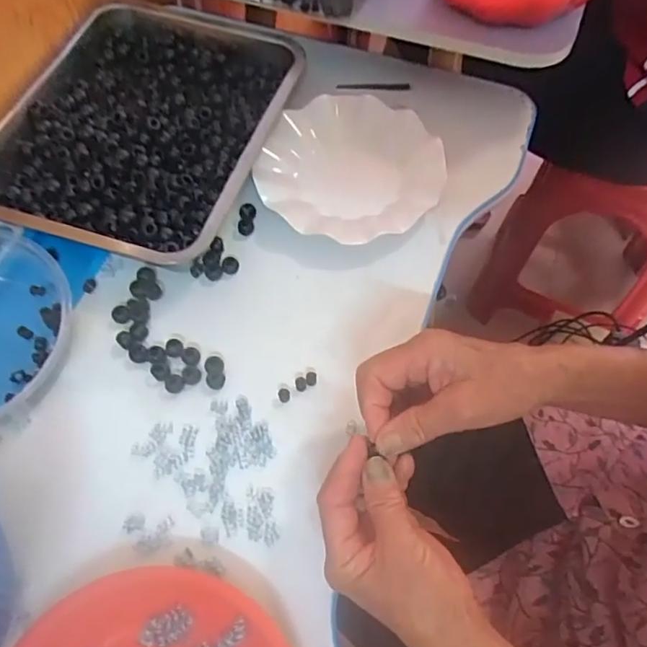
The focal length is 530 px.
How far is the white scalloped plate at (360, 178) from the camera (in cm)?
52.4
